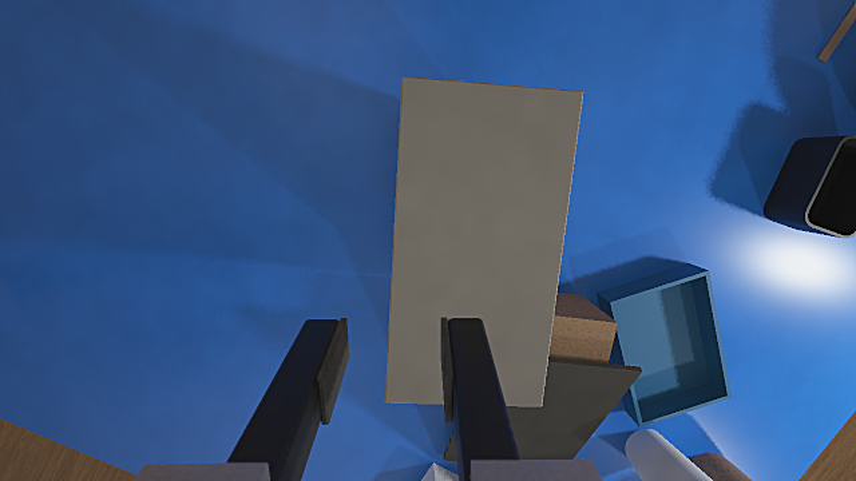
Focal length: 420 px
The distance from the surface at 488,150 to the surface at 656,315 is 391 mm.
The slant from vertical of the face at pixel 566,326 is 90°.
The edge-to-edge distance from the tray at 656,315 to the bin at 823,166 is 98 mm.
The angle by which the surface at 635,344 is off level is 0°.
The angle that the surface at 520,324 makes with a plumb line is 90°.
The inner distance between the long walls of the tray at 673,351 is 102 mm.
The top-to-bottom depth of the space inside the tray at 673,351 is 28 mm.
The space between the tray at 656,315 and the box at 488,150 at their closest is 147 mm.
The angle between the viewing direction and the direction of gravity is 12°.
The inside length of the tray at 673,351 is 150 mm.
